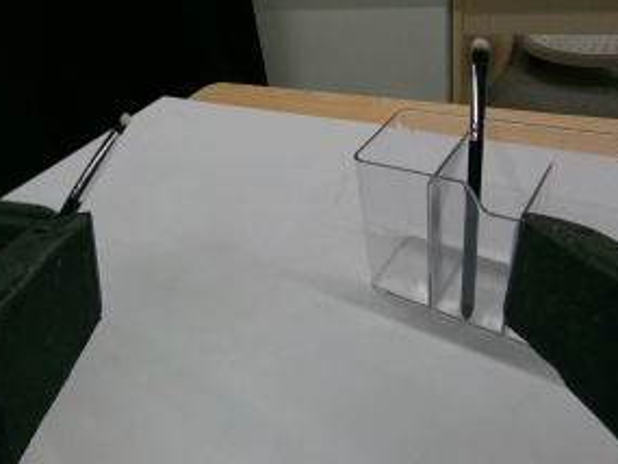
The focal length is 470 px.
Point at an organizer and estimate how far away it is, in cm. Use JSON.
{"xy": [571, 174], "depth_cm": 24.0}
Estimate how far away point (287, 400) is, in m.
0.259
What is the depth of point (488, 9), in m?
1.306
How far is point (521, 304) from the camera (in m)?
0.094
